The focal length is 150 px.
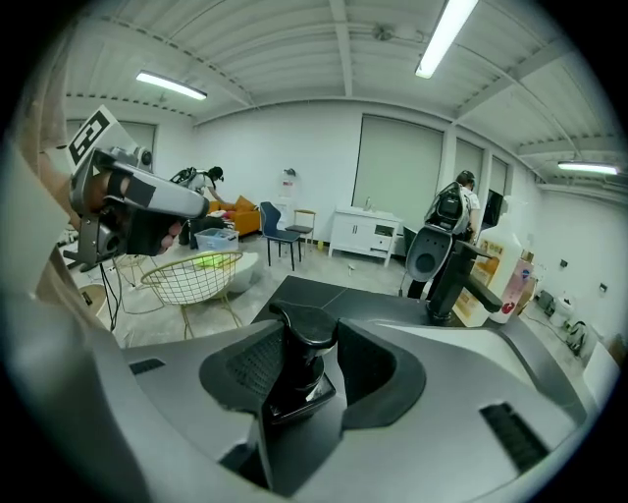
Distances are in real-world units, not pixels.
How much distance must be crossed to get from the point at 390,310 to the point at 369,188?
261.9 centimetres

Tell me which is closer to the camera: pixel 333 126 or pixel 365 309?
pixel 365 309

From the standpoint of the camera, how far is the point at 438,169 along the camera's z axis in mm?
2056

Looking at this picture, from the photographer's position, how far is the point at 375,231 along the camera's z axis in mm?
2157

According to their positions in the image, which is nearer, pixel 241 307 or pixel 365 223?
pixel 241 307

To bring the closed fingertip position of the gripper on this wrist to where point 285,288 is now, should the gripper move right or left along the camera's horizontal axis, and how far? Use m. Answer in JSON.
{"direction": "left", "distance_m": 0.065}

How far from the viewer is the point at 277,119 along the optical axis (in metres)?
2.285

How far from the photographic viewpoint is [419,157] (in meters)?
2.082

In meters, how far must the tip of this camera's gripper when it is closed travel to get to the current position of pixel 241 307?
1.342

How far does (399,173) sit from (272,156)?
7.852ft

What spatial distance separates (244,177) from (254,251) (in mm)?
1687

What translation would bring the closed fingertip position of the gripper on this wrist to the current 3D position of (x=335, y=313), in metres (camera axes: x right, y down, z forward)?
(0.051, 0.082, 0.189)

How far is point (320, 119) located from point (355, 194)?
4.987ft

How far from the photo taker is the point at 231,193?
9.766ft

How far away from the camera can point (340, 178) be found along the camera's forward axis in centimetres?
244.3

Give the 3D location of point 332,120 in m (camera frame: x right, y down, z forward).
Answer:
(0.316, -2.278, 2.126)

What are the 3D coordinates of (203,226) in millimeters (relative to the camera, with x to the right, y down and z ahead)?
(-2073, -431, 2394)

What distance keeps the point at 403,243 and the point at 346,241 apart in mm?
1131

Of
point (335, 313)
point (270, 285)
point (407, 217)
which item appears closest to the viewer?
point (335, 313)

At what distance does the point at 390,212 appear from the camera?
251.6 centimetres

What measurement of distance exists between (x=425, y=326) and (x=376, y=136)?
2.995 meters

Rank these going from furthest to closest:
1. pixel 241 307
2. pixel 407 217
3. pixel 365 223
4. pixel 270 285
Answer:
pixel 407 217, pixel 365 223, pixel 270 285, pixel 241 307

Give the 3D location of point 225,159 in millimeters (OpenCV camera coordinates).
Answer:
(-2011, -2029, 2761)

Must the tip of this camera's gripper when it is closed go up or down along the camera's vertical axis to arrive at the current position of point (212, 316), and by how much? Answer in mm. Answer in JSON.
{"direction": "down", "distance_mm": 522}

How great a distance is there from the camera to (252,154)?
2.610 metres

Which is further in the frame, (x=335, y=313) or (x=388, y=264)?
(x=388, y=264)

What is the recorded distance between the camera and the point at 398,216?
250.1 cm
